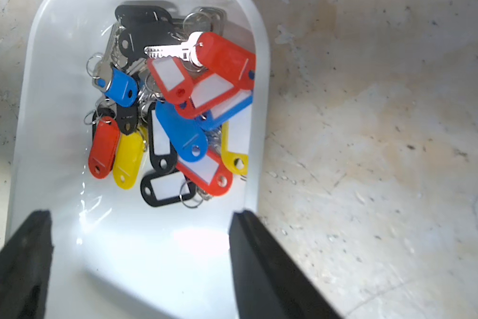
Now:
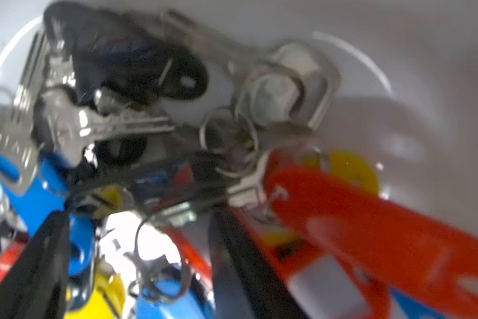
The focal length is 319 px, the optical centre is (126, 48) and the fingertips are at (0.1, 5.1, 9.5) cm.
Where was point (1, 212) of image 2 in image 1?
[98, 103]
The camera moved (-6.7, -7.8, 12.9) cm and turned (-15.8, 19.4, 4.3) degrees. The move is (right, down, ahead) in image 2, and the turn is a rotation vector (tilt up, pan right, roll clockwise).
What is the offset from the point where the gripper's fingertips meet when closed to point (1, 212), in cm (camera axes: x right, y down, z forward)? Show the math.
Match in image 1: (98, 103)
Lens distortion: small
With the camera's turn undone = (98, 103) rotated by (15.8, -19.4, -4.3) degrees = (-17, 21)
Shift in y = 21 − 212 = -191 px
Pixels from centre = 21 − 48 = -27 px
Depth = (focal length × move down − pixels from centre × move ahead) / shift = (319 × (-7.8) − (-27) × 12.9) / (-191) = (-2488.2 − (-348.3)) / (-191) = -2139.9 / (-191) = 11.2 cm
Right of the camera ≈ -4.4 cm
Down from the camera ≈ 5.4 cm
From the fingertips = (right, down, depth) − fingertips = (-4.4, 5.4, 11.2) − (0.1, 5.1, 9.5) = (-4.5, 0.3, 1.7) cm
Would the fingertips close on that exact spot? maybe
